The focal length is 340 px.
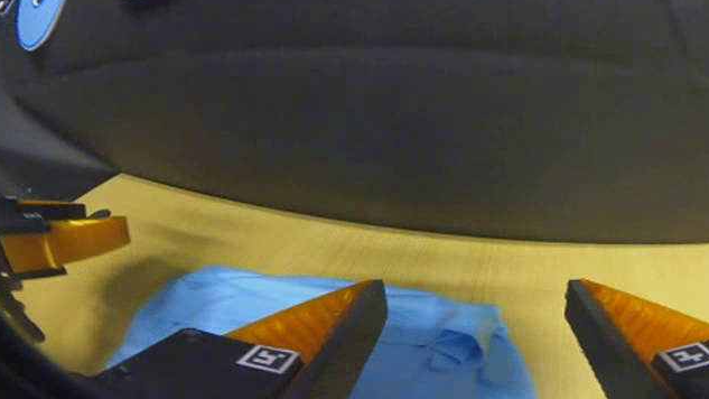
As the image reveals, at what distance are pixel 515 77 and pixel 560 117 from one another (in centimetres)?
4.5

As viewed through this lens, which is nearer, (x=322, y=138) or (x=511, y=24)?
(x=511, y=24)

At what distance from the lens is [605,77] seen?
143mm

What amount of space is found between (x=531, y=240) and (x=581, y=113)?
195 mm

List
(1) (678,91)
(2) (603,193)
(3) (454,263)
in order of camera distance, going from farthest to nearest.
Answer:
(3) (454,263), (2) (603,193), (1) (678,91)

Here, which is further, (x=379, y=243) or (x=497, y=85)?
(x=379, y=243)

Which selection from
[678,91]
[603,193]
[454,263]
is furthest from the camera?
[454,263]

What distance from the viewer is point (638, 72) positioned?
0.129 meters

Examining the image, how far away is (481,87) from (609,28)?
90 mm

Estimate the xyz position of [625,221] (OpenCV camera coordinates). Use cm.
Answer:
(25.3, 3.2, 24.7)

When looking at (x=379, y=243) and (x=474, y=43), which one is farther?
(x=379, y=243)

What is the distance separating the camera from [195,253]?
1.375 feet

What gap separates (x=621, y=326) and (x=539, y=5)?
173mm

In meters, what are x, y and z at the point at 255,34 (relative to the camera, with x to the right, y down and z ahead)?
(-0.081, -0.123, 0.202)

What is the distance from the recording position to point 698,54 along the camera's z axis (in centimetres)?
9.6

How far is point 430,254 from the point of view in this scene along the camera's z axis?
1.128 feet

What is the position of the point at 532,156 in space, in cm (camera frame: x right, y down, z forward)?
(12.8, -3.5, 21.9)

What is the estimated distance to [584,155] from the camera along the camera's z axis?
0.656 feet

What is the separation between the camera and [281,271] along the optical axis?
0.370 metres

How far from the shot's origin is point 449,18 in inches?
5.98

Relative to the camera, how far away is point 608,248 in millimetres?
285

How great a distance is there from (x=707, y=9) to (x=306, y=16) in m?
0.241

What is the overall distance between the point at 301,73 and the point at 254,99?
0.062 m
